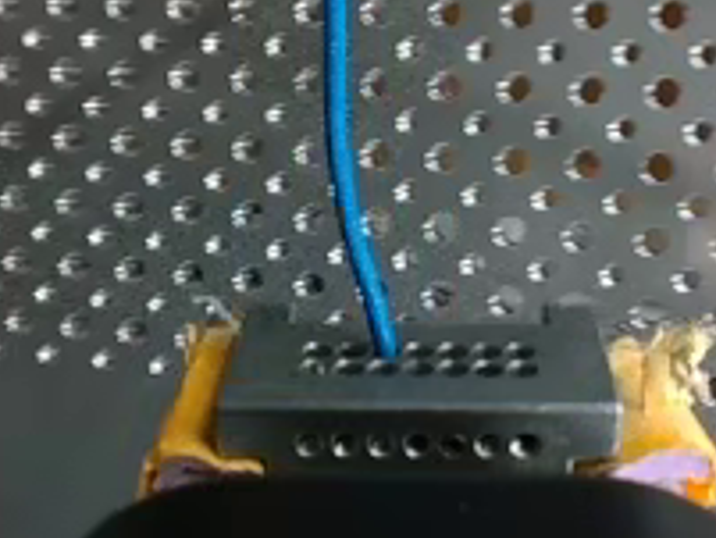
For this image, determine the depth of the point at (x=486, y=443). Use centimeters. 11.1
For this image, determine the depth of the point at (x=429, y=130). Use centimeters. 33.1
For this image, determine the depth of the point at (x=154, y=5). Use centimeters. 35.4
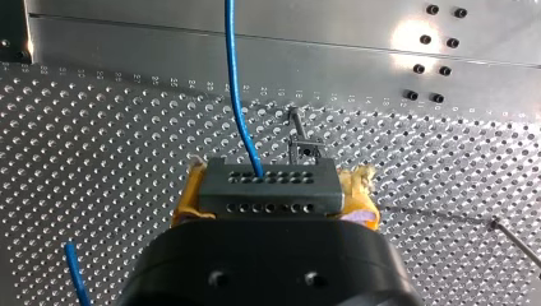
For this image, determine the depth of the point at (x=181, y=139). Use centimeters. 47.4
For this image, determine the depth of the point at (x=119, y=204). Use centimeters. 50.6
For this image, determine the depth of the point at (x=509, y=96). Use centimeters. 45.2
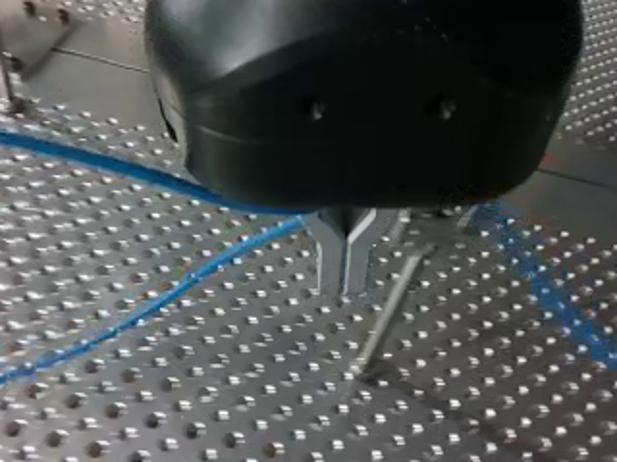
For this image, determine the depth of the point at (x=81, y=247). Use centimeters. 34.8
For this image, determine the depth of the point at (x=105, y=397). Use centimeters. 28.8
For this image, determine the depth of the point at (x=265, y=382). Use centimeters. 30.8
